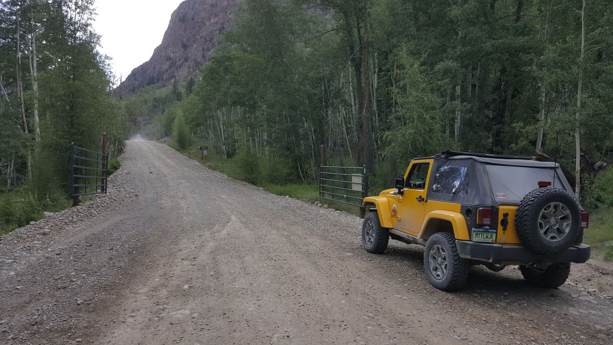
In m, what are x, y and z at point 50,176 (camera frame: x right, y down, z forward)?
(-7.20, 0.13, 10.05)

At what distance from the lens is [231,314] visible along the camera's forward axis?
3.78 m

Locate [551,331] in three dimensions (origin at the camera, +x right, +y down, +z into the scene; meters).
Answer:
(2.43, 1.58, 3.55)

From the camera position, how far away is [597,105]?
402 inches

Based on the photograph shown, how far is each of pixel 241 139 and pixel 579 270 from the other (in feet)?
72.7

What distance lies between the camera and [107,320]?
3.65 meters

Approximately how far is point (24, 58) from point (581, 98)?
3117 cm

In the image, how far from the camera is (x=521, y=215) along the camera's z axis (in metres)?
4.10

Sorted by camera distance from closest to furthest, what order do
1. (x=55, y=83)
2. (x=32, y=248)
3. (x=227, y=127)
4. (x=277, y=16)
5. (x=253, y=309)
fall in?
(x=253, y=309), (x=32, y=248), (x=55, y=83), (x=277, y=16), (x=227, y=127)

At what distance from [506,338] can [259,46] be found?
21320 mm

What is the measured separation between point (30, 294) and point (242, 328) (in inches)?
112

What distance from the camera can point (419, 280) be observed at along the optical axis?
508cm

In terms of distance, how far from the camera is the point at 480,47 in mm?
14664

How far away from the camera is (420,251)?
6.87 metres

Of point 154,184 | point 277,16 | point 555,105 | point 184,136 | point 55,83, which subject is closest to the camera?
point 55,83

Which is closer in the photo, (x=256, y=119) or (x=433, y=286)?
(x=433, y=286)

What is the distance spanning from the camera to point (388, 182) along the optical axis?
50.1ft

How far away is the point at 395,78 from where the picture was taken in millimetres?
17781

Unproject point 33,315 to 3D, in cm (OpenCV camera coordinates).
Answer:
(-284, 149, 373)

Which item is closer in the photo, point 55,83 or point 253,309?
point 253,309

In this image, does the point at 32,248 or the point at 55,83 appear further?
the point at 55,83

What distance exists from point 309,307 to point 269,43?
64.8ft

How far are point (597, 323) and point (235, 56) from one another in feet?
83.4
